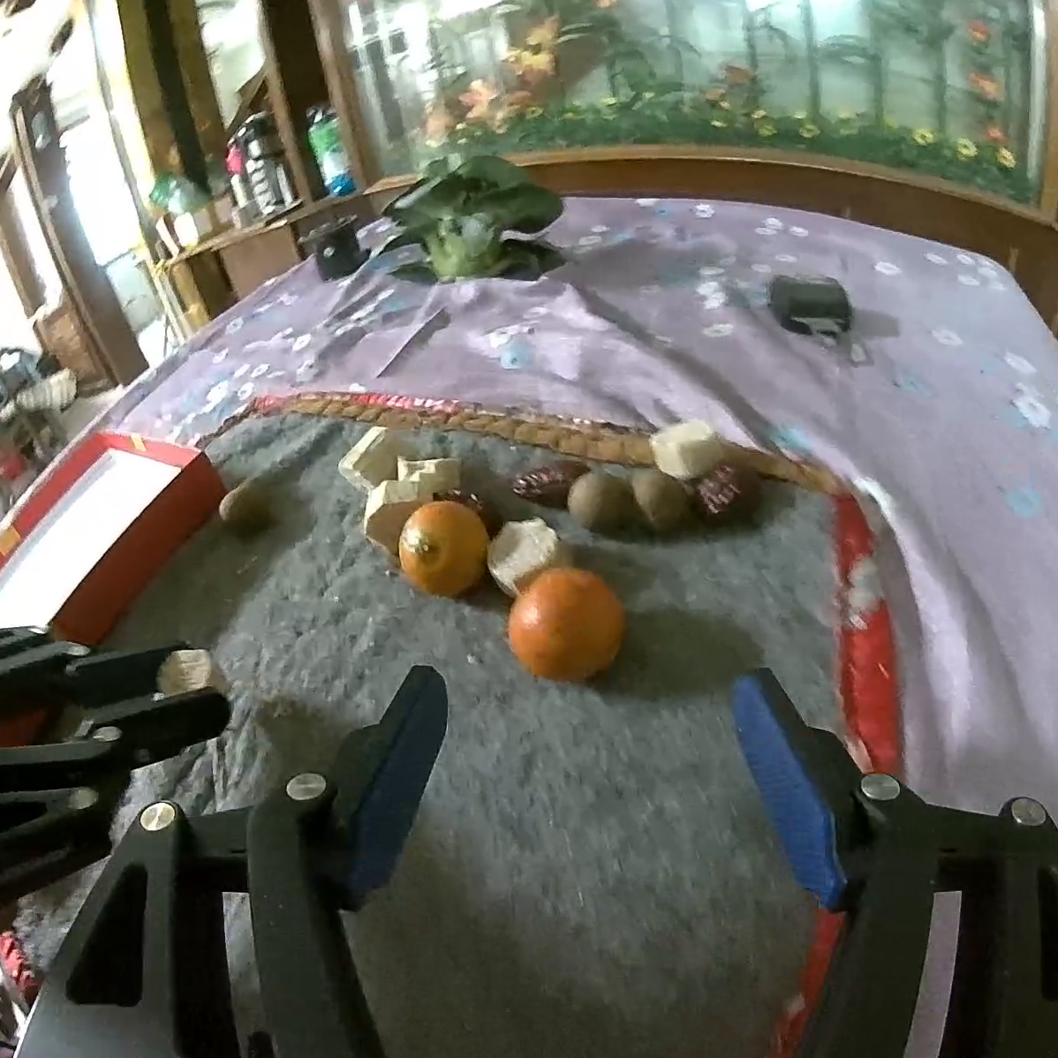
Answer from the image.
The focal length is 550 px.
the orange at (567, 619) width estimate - 34 millimetres
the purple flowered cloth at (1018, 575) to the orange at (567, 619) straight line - 185 millimetres
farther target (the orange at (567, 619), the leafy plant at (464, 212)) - the leafy plant
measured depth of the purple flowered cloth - 170 millimetres
